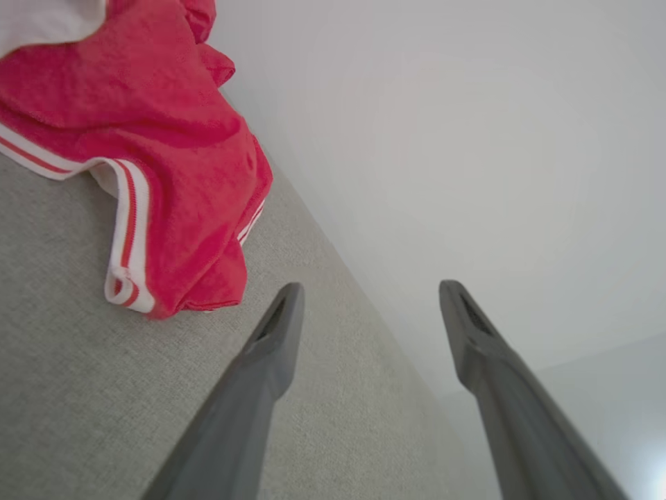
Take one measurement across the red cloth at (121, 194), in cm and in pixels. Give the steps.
True size ≈ 14.4 cm
Endpoints: (70, 44), (163, 316)
Apparent size = √((163 − 70)² + (316 − 44)²) = 287 px
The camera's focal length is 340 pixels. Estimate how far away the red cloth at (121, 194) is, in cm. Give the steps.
Distance from the camera = focal length × true size ÷ apparent size = 340 × 14.4 ÷ 287 = 17.1 cm
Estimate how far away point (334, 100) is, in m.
0.512
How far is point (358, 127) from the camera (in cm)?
53.2
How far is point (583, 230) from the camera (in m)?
0.588
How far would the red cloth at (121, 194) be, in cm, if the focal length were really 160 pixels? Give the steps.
Distance from the camera = focal length × true size ÷ apparent size = 160 × 14.4 ÷ 287 = 8.0 cm
